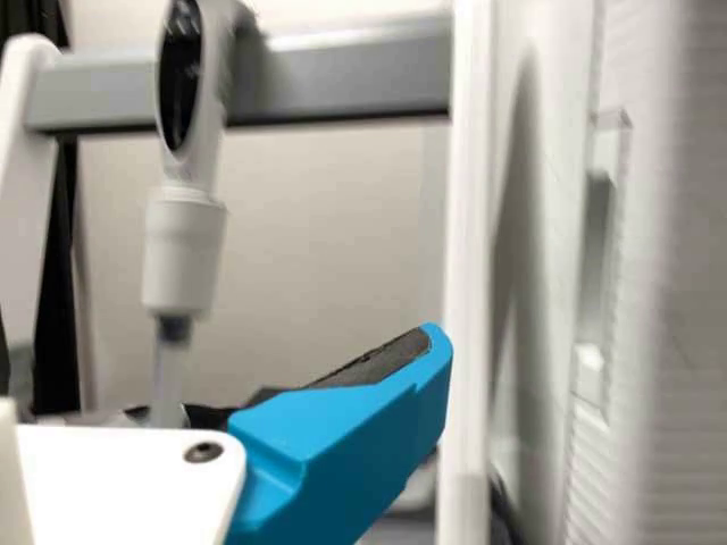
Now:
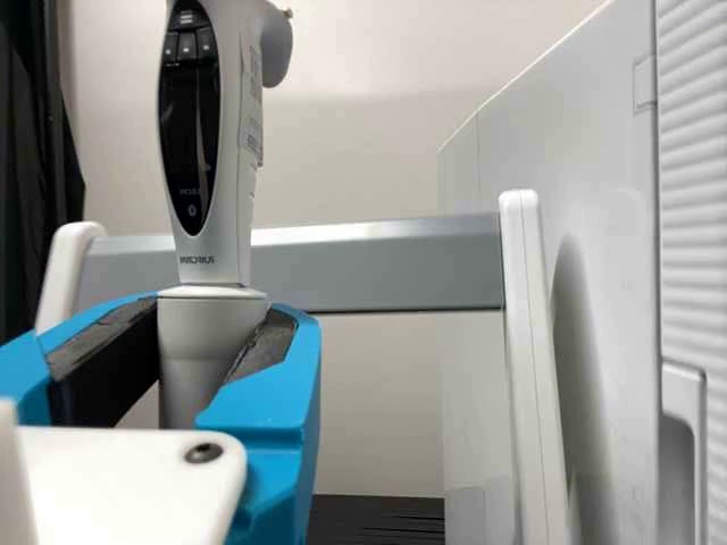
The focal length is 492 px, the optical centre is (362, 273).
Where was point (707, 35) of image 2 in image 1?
out of view
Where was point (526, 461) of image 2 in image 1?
[456, 248]
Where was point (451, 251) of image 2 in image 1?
[402, 54]
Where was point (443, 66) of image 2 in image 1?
out of view
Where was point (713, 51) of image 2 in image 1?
out of view
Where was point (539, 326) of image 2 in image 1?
[481, 120]
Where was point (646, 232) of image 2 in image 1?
out of view
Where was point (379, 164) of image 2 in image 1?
hidden
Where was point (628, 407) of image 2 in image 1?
[563, 197]
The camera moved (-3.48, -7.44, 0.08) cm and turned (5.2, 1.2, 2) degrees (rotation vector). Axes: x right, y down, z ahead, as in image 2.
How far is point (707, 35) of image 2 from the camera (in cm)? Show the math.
In image 1: out of view, so can't triangulate
Depth ≈ 16.9 cm
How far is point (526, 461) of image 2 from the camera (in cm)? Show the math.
In image 1: (456, 248)
Lens distortion: small
With the camera's turn undone = (456, 248) rotated by (-5.2, -1.2, -2) degrees = (445, 290)
Disparity in y = 290 − 461 = -171 px
Pixels from centre = 290 − 273 = 17 px
Depth = (focal length × move down − pixels from centre × move ahead) ÷ disparity = (492 × (-7.44) − 17 × 0.08) ÷ (-171) = (-3660.48 − 1.36) ÷ (-171) = -3661.84 ÷ (-171) = 21.4 cm
